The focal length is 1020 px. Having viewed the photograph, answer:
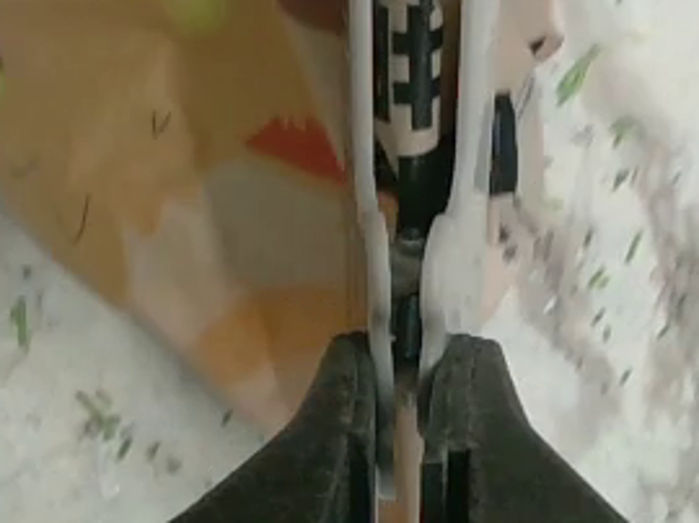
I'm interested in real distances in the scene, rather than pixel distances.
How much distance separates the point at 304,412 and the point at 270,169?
0.266 ft

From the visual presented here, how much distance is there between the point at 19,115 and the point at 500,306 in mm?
180

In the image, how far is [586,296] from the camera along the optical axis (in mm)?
348

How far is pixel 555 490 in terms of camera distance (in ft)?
0.286

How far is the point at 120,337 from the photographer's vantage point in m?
0.283

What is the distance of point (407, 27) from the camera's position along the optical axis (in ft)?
0.436

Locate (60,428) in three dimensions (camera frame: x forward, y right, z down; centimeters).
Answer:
(28.0, -7.5, 4.4)

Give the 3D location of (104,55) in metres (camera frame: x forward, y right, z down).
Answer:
(0.188, -0.044, -0.037)

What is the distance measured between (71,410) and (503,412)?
194 mm

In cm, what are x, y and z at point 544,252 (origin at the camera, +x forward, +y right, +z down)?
(33.8, 6.6, -0.3)

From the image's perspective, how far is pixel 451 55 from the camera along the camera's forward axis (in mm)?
137

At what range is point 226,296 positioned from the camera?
195mm

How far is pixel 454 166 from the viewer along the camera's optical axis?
13.9 centimetres

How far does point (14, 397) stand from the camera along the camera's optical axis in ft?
0.898

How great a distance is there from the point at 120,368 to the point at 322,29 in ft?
0.475

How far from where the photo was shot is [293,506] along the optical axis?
0.086 meters
